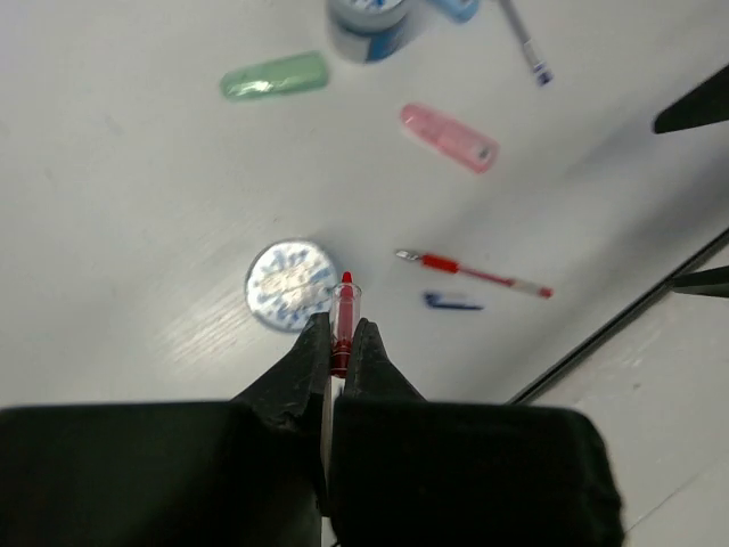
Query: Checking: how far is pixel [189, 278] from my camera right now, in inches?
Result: 14.2 in.
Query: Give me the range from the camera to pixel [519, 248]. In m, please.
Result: 0.380 m.
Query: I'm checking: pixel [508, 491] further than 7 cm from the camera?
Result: No.
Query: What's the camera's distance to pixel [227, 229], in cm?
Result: 36.3 cm.
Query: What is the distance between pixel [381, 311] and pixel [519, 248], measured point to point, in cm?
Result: 13.0 cm.
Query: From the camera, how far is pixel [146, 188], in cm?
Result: 35.9 cm.
